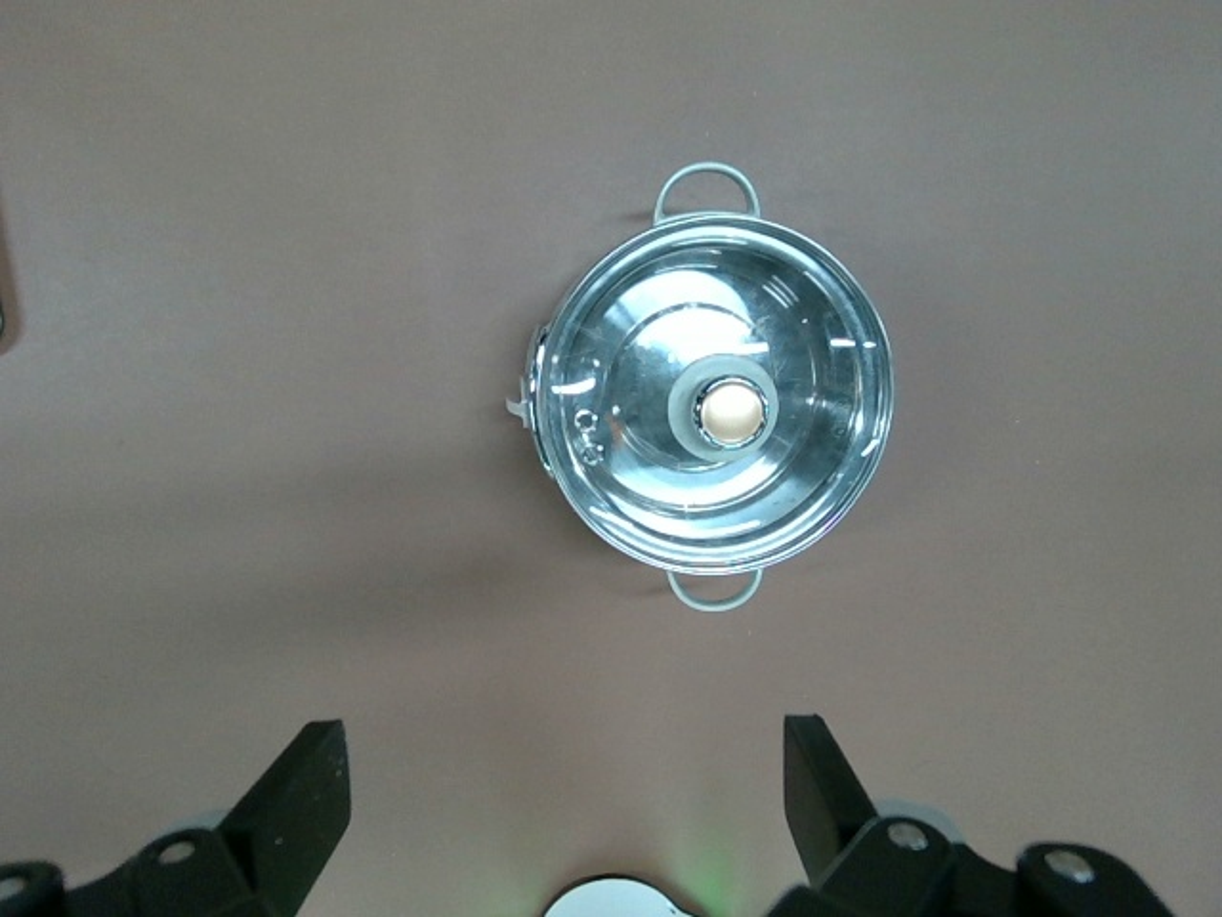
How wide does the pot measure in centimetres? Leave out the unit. 24.4
